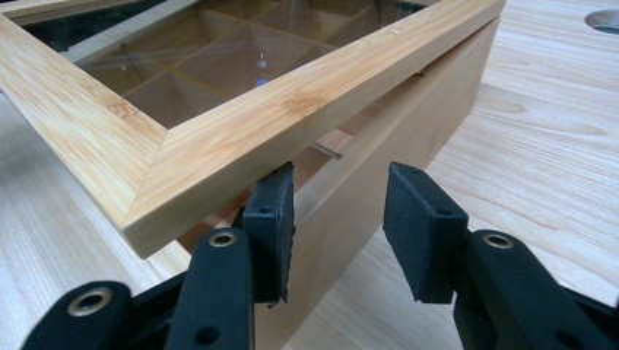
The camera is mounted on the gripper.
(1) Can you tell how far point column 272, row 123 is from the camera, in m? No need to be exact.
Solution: 0.09 metres
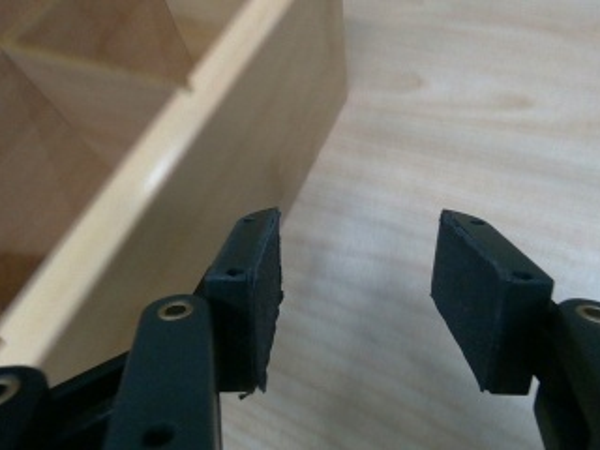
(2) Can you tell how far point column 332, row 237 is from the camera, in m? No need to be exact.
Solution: 0.16 metres
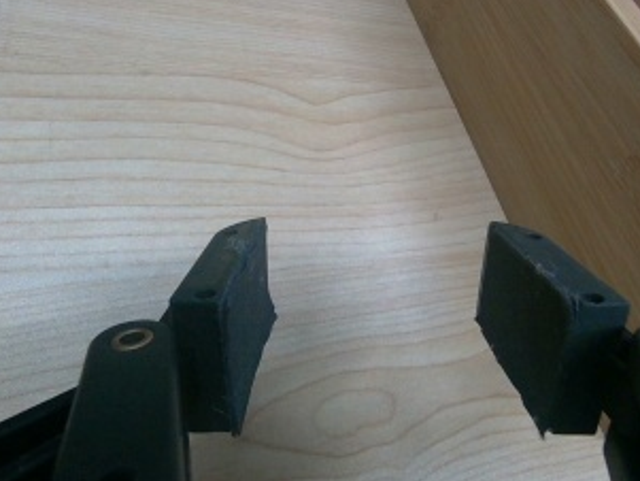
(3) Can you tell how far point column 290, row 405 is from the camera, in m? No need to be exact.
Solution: 0.13 metres
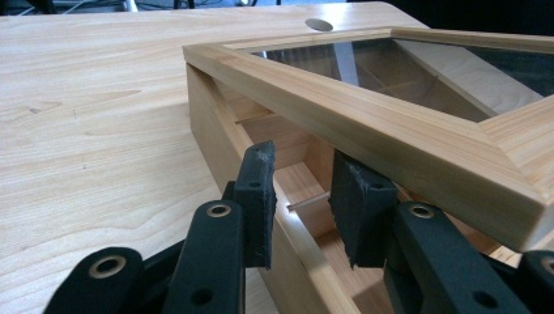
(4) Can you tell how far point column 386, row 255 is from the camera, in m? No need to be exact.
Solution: 0.08 metres
